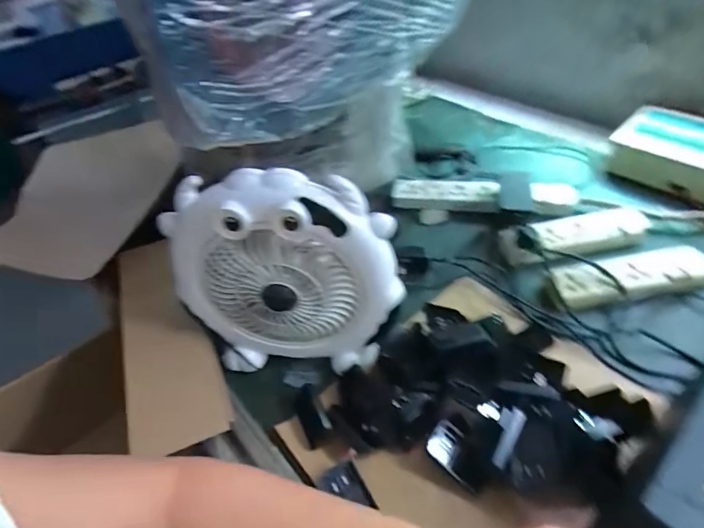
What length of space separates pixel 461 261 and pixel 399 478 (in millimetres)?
319

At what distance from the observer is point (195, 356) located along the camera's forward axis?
1.761 ft

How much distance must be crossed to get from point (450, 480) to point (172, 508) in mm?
276

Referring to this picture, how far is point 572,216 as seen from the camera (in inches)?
26.59

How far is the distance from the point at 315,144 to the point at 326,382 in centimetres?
33.0

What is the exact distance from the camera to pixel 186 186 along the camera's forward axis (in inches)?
15.82

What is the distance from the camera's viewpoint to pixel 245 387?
0.527 m

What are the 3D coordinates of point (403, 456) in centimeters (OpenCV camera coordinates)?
(5.7, 21.4, 45.0)

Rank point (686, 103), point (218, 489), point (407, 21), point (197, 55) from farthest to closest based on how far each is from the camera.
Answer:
point (686, 103), point (407, 21), point (197, 55), point (218, 489)

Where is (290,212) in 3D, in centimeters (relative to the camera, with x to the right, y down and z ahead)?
(-5.7, -4.7, 37.7)

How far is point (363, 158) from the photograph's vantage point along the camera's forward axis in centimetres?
67.9

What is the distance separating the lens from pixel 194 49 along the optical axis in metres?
0.380

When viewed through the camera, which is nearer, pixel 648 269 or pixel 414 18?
pixel 414 18

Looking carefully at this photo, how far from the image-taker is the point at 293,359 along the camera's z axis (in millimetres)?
540

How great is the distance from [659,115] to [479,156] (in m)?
0.306

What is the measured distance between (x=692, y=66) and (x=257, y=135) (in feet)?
2.620

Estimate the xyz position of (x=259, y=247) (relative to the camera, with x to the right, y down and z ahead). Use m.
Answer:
(-0.094, -0.017, 0.413)

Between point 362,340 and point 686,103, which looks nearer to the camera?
point 362,340

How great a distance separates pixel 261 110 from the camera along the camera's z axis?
0.445 m

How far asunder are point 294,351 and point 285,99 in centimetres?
30.3

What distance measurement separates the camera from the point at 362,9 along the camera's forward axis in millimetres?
464

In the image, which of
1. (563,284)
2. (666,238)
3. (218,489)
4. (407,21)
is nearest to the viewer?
(218,489)

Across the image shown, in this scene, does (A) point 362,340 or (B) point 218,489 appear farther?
(A) point 362,340
